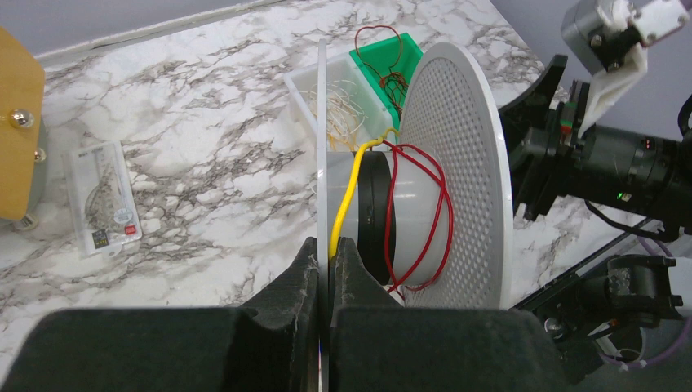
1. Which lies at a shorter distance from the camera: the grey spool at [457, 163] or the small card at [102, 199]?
the grey spool
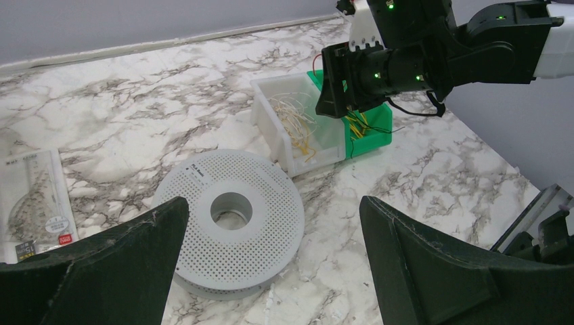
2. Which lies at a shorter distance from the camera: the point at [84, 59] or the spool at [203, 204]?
the spool at [203, 204]
